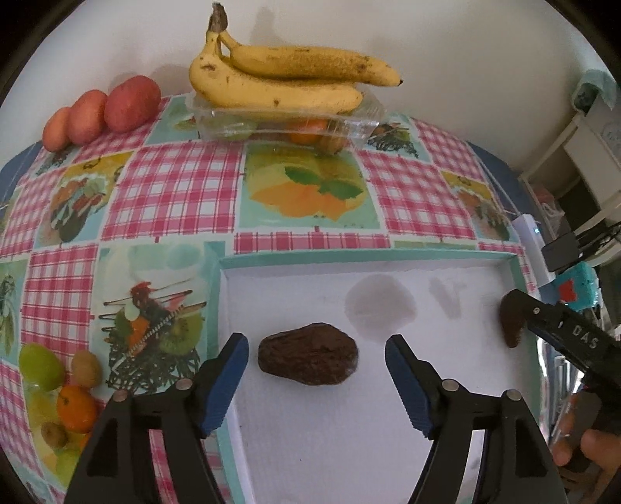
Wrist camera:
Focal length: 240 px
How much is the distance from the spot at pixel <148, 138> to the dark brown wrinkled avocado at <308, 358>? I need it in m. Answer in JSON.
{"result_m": 0.285}
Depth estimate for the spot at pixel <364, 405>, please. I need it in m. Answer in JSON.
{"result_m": 0.142}
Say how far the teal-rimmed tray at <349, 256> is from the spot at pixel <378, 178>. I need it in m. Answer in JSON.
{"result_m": 0.118}
